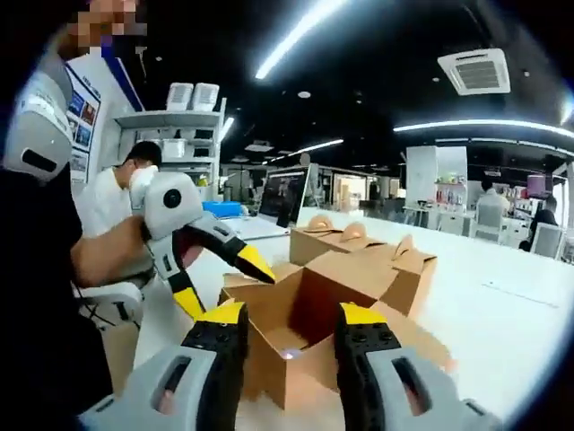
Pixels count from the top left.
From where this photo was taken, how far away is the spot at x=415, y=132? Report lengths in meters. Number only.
3.497
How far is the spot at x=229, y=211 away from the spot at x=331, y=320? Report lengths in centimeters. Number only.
99.2
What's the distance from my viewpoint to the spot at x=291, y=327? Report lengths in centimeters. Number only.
20.5
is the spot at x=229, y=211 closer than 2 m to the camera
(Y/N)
Y
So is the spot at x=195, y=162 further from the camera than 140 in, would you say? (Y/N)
N
